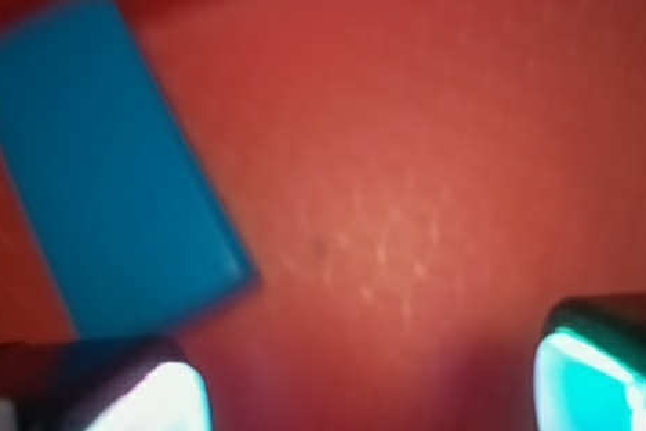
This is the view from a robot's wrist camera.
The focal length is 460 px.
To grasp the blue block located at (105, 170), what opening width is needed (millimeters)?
Maybe 36 mm.
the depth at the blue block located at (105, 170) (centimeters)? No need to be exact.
Looks like 9 cm.
